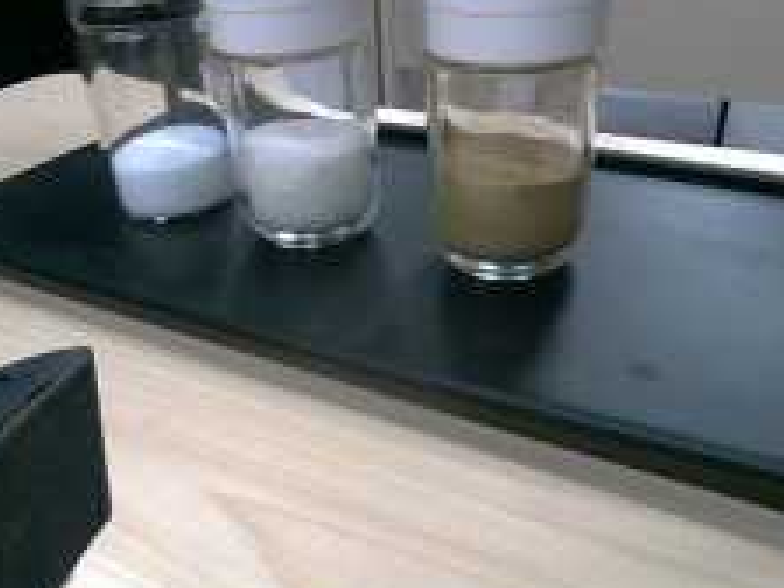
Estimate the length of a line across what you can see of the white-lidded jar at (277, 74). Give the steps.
Actual size ≈ 5.9 cm
Opposite edges: (215, 80), (372, 67)
Size in pixels = √((372 − 215)² + (80 − 67)²) = 158 px
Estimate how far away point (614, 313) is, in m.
0.265
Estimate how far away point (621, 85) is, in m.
1.581
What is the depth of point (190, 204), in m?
0.344
